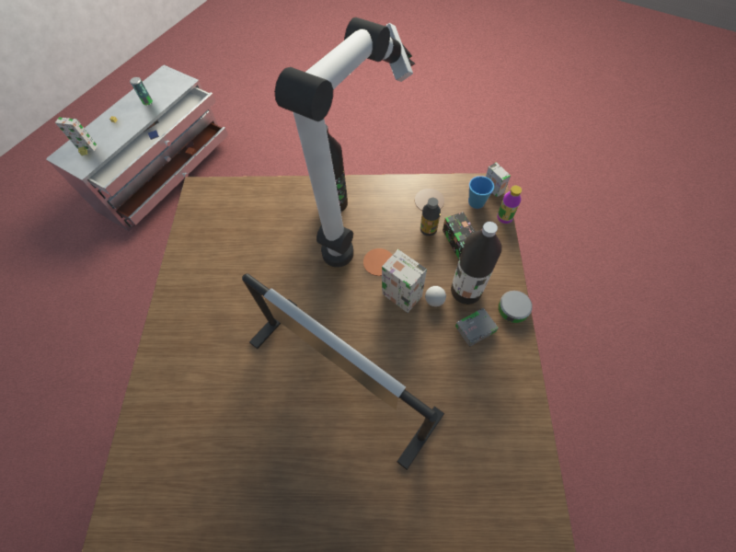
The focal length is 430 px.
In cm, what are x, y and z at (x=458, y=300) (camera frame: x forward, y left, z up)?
(119.7, -25.3, -6.8)

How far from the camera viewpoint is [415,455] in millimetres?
1006

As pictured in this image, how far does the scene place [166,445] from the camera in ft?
3.430

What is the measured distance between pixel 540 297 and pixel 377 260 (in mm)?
1182

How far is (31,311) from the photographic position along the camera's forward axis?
2.161 meters

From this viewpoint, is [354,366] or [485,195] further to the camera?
[485,195]

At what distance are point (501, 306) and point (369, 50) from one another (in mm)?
711

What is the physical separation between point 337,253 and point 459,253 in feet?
1.163

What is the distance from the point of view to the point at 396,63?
1.065m

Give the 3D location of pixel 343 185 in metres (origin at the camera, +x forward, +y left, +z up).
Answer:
(1.277, 0.073, 0.270)

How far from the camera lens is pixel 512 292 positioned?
1.174 meters

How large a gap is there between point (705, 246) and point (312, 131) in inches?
91.37

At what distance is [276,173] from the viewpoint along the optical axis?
8.353 ft

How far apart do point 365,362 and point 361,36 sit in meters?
0.681

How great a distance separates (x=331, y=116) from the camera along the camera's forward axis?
2.761 metres

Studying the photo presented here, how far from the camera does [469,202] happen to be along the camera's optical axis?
4.434ft

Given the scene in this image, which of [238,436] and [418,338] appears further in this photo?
[418,338]

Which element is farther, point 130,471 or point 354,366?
point 130,471

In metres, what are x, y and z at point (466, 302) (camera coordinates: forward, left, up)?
(1.187, -0.274, -0.073)

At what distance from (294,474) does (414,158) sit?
78.72 inches

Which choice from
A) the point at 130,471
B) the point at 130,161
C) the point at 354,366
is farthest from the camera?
the point at 130,161

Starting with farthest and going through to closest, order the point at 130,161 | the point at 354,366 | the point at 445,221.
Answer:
the point at 130,161 → the point at 445,221 → the point at 354,366

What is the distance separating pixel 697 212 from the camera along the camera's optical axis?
231.7 cm
